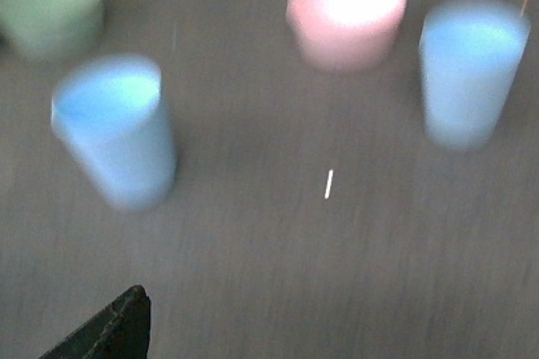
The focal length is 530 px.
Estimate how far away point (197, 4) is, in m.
0.510
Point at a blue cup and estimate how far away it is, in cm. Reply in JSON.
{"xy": [473, 36], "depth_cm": 40.9}
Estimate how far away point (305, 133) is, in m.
0.384
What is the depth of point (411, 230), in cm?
32.4
